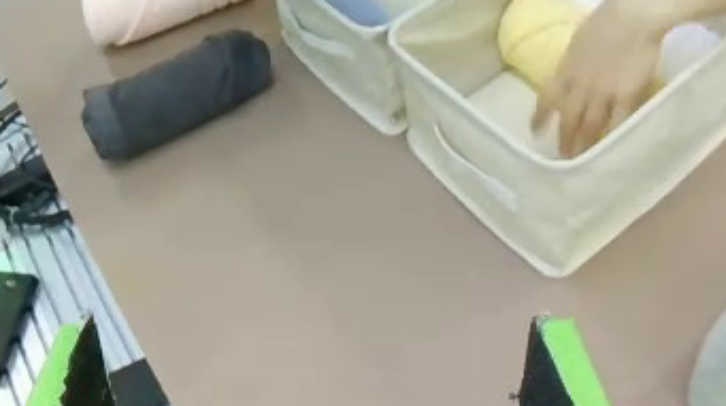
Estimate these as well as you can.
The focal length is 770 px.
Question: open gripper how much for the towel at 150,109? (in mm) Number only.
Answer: 73

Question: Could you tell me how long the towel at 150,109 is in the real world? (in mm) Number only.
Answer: 208

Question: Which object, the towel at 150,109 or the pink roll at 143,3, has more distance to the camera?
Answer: pink roll

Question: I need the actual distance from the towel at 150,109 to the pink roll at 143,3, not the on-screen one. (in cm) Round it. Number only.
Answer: 18

